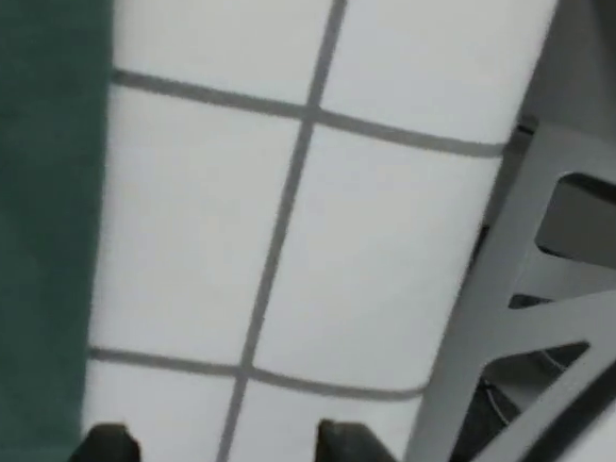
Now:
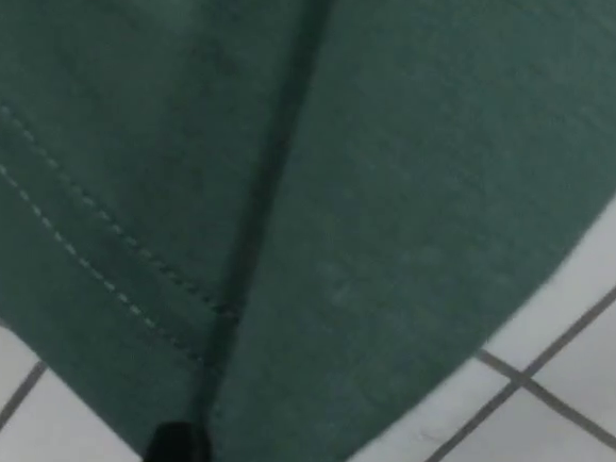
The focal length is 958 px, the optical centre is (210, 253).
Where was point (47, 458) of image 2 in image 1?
out of view
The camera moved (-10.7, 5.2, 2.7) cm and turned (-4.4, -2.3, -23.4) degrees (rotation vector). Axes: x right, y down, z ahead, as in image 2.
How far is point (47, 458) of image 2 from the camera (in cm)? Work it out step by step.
In image 1: out of view, so can't triangulate
Estimated depth ≈ 20.2 cm
